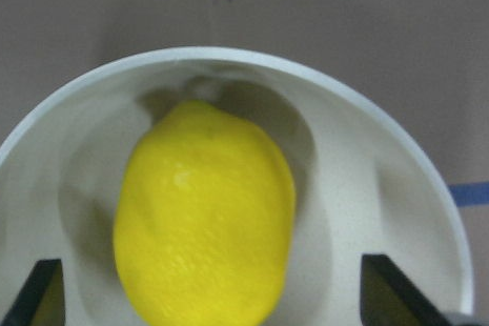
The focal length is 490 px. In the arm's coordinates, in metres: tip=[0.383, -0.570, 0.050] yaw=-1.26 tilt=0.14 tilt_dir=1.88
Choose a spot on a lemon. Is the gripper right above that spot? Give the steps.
Lemon: at (203, 224)
Going straight down, the gripper lands at: (208, 267)
Gap right in the image ≈ -0.001 m
Gap up in the image ≈ 0.018 m
Image right, in the arm's axes = (cos(yaw), sin(yaw)) = (cos(-1.26), sin(-1.26)) = (0.306, -0.952)
Image up, in the arm's axes = (-sin(yaw), cos(yaw)) = (0.952, 0.306)
Move = gap right × image right + gap up × image up = -0.001 × (0.306, -0.952) + 0.018 × (0.952, 0.306) = (0.017, 0.006) m
Target = tip + move = (0.383, -0.570) + (0.017, 0.006) = (0.400, -0.564) m
Length of the move = √(0.017² + 0.006²) = 0.018 m
Lined up (within 0.02 m)? 0.018 < 0.02, so yes
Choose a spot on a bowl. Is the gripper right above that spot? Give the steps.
Bowl: at (45, 145)
Going straight down, the gripper lands at: (208, 267)
Gap right in the image ≈ -0.053 m
Gap up in the image ≈ 0.040 m
Image right, in the arm's axes = (cos(yaw), sin(yaw)) = (cos(-1.26), sin(-1.26)) = (0.306, -0.952)
Image up, in the arm's axes = (-sin(yaw), cos(yaw)) = (0.952, 0.306)
Move = gap right × image right + gap up × image up = -0.053 × (0.306, -0.952) + 0.040 × (0.952, 0.306) = (0.022, 0.063) m
Target = tip + move = (0.383, -0.570) + (0.022, 0.063) = (0.405, -0.507) m
Length of the move = √(0.022² + 0.063²) = 0.067 m
Lined up (within 0.02 m)? 0.067 ≥ 0.02, so no
